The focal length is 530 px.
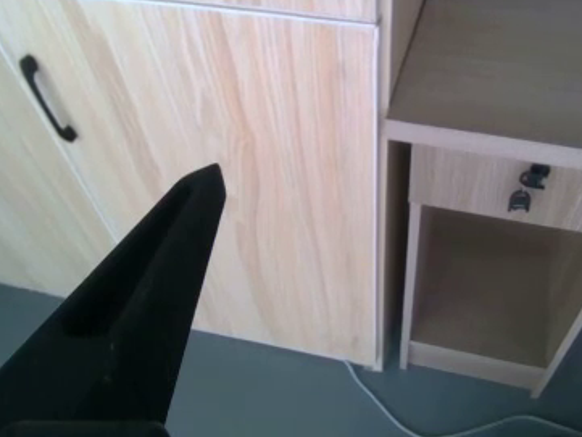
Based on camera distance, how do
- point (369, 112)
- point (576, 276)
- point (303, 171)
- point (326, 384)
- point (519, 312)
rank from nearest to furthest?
point (369, 112) < point (303, 171) < point (576, 276) < point (519, 312) < point (326, 384)

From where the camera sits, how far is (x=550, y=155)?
1.710ft

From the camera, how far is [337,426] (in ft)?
3.466

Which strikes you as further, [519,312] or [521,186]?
[519,312]

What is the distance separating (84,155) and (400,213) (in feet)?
1.485

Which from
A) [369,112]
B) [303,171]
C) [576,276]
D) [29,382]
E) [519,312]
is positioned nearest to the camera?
[29,382]

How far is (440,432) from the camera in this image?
102.2cm

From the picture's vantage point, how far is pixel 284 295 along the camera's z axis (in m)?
0.923

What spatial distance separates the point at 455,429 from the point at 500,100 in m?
0.726

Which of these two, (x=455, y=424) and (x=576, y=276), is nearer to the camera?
(x=576, y=276)

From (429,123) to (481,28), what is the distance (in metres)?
0.200

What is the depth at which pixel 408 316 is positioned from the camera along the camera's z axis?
3.018ft

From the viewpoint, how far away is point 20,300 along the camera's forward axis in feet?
4.325

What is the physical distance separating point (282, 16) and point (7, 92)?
41.5 cm

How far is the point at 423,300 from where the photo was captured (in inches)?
41.82

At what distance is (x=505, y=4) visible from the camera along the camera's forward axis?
2.224ft

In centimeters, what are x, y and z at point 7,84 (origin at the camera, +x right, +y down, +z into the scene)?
(-35.2, -16.9, 71.7)

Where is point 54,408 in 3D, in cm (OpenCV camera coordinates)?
(-3.1, 2.6, 7.7)

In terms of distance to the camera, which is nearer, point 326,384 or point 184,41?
point 184,41

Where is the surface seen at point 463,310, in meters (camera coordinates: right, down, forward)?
(0.354, 0.191, 1.038)

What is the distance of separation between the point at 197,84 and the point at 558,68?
1.400ft

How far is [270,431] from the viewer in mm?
1069

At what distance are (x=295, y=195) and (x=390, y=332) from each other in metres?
0.446
